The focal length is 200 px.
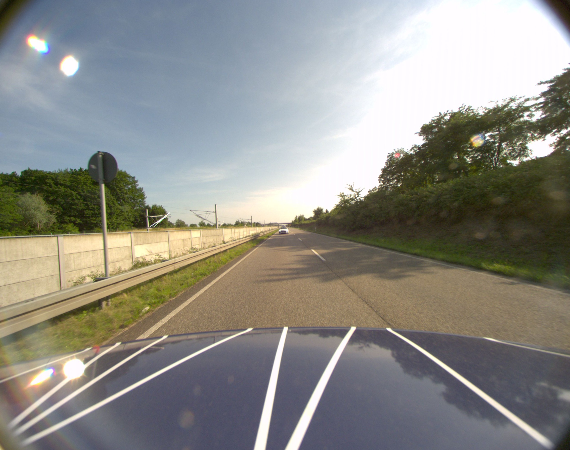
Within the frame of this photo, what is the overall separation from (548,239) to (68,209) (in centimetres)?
8169

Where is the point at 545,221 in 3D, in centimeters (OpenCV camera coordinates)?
(1196, -25, 922)

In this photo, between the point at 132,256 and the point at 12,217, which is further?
the point at 12,217

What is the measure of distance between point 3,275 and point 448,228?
24.0 metres

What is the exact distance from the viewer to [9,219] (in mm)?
38114

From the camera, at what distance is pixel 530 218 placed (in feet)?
31.9

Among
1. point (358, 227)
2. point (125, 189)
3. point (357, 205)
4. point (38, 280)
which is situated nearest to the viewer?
point (38, 280)

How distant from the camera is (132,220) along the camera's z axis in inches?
2944

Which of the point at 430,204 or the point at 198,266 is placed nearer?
the point at 198,266

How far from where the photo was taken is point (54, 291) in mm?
10383

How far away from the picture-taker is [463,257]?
357 inches

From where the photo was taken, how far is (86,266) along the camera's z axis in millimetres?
12093

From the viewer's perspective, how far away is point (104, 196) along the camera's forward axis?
57368 mm

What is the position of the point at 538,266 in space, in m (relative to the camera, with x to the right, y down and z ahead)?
(8.38, 1.31, 6.65)

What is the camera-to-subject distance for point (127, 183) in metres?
66.1

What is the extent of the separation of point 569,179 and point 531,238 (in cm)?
320

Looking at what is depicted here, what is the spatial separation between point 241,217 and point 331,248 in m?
66.1

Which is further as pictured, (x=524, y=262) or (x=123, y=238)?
(x=123, y=238)

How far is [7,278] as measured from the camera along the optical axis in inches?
341

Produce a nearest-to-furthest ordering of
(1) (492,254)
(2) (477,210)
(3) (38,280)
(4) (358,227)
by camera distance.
(1) (492,254) → (3) (38,280) → (2) (477,210) → (4) (358,227)

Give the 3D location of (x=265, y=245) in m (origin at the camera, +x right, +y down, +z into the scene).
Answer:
(-1.75, 1.59, 17.17)

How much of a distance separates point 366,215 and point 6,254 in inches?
1109

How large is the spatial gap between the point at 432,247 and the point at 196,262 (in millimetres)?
12759
